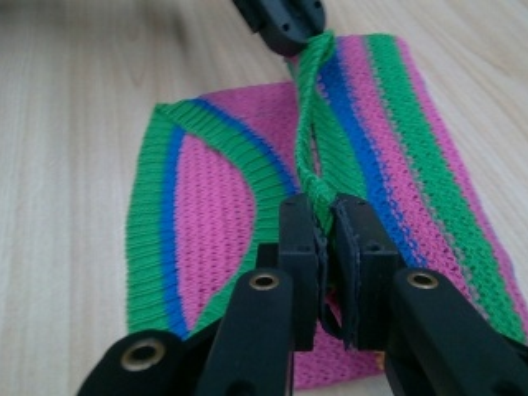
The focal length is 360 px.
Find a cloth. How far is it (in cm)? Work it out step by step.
Position in the image: (236, 157)
Edge pixels: (136, 184), (471, 187)
Span in pixels = sqrt((471 - 136)**2 + (187 - 184)**2) = 335 px
Physical span ~ 17.3 cm
Depth = focal length * physical span / span in pixels = 360 * 17.3 / 335 = 18.6 cm
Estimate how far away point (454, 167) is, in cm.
18.5
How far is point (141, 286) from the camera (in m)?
0.16
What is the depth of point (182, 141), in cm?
20.1
